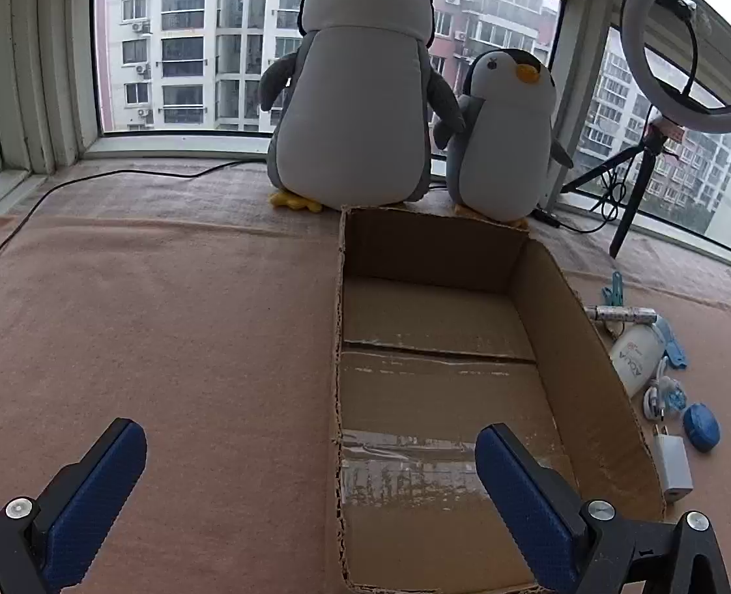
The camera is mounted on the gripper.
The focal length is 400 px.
Which one is more distant from the lens: point (513,489) or point (38,510)?

point (513,489)

Between point (391,407) and point (387,203), what's closest to the camera?

point (391,407)

does point (316,54) sit further than 0.22 meters away from the lens

yep

What's the z-distance of point (194,561) from the camera, in m? Round it.

0.15 meters

How far is point (316,54) away from point (38,510), in m? Round it.

0.41 meters

Camera-to-point (561,432) range, in m? Round it.

0.24 meters

